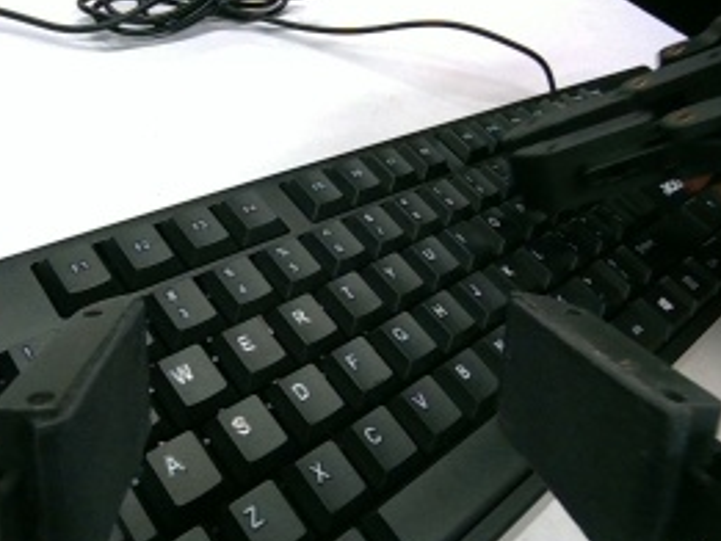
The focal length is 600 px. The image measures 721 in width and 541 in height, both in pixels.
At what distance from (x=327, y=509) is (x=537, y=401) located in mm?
63

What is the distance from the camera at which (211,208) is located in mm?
184

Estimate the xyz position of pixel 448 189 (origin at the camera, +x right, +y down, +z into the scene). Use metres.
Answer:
(0.032, -0.030, 0.231)

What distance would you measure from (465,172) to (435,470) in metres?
0.13

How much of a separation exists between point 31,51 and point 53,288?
145 millimetres

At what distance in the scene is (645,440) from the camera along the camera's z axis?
0.07m

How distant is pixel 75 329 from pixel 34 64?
0.20 metres

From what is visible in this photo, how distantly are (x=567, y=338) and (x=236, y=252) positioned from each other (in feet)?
0.37

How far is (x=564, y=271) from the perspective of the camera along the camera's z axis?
22.8cm

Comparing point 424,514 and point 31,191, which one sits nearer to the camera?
point 424,514

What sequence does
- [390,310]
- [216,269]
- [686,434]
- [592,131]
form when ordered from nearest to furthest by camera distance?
[686,434] → [216,269] → [390,310] → [592,131]

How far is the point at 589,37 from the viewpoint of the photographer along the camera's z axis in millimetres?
456

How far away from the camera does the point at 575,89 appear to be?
34.1cm

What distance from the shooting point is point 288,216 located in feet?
0.64

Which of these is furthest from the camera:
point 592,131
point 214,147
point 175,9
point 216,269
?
point 175,9

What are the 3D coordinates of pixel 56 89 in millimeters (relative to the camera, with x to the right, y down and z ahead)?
(-121, -72, 226)

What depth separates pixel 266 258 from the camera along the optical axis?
0.578 feet

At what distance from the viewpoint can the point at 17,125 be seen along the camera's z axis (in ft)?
0.68

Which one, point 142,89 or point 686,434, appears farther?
point 142,89

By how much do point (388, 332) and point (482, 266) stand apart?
0.06 m

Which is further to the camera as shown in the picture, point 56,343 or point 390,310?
point 390,310

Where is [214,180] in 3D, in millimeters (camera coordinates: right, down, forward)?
(-56, -34, 223)

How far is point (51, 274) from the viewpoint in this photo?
0.15 meters
